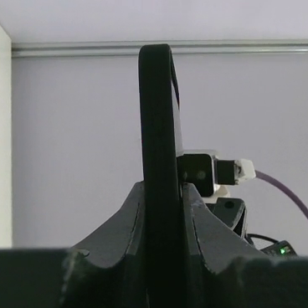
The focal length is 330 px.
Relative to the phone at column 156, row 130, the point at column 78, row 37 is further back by 0.637 m.
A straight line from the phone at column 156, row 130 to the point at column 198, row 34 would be 0.705 m long.
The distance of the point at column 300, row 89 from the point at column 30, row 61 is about 0.688 m.
